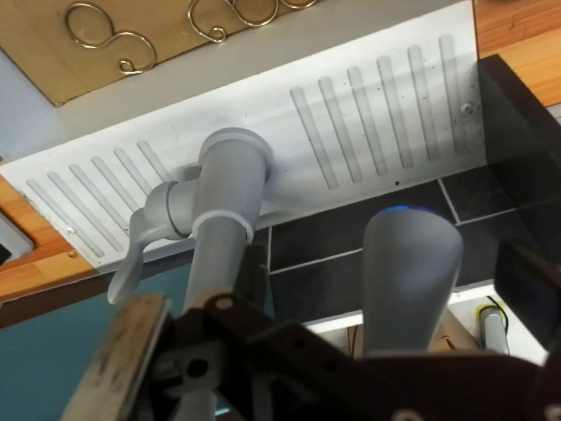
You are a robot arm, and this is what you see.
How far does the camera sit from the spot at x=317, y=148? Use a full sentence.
The depth of the spot at x=317, y=148 is 11.7 inches.
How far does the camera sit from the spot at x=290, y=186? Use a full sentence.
The depth of the spot at x=290, y=186 is 12.5 inches.
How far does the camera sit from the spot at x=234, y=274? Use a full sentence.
The depth of the spot at x=234, y=274 is 8.9 inches.
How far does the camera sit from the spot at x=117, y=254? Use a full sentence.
The depth of the spot at x=117, y=254 is 14.7 inches.
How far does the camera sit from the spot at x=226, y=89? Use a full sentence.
The depth of the spot at x=226, y=89 is 10.8 inches.
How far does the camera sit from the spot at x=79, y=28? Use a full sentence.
The depth of the spot at x=79, y=28 is 13.5 inches.
